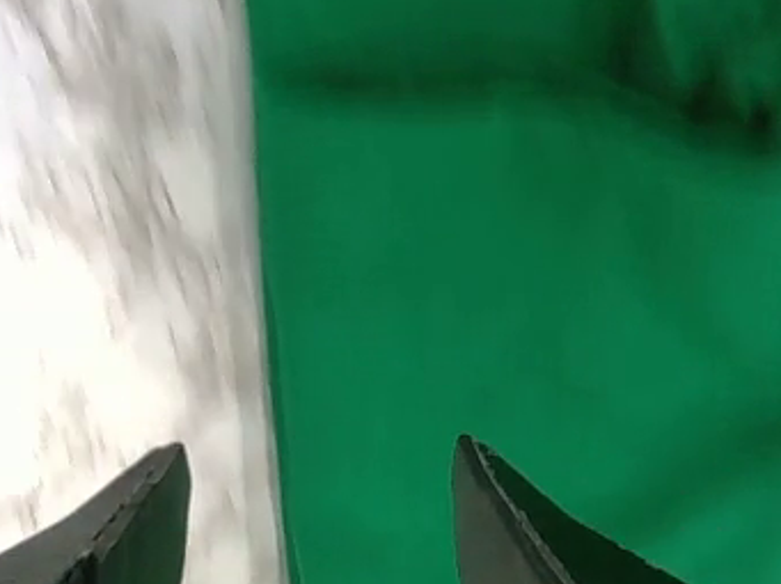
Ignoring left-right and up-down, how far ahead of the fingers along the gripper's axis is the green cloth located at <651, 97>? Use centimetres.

Close to 9.5 cm.

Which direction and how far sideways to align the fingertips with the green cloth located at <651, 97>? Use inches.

It comes to 3.0 in right.

